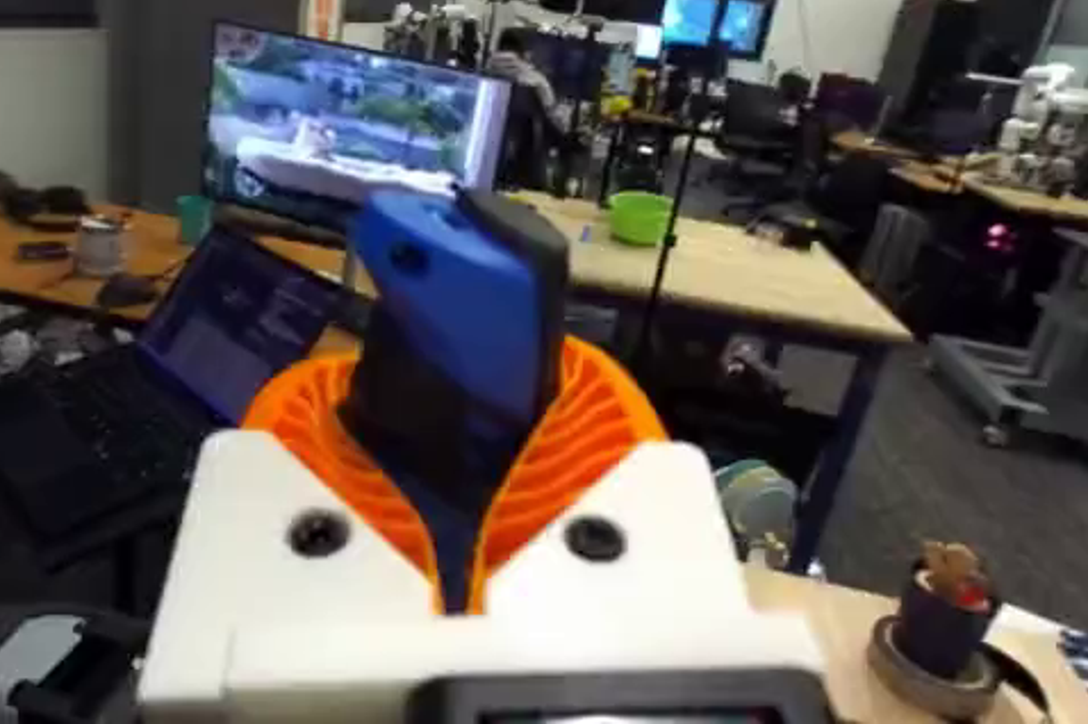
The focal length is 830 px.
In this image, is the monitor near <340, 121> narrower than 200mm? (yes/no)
No.
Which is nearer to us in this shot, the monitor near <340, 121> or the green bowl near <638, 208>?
The monitor.
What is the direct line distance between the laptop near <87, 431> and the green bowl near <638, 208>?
204.0cm.
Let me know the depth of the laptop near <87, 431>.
96.5cm.
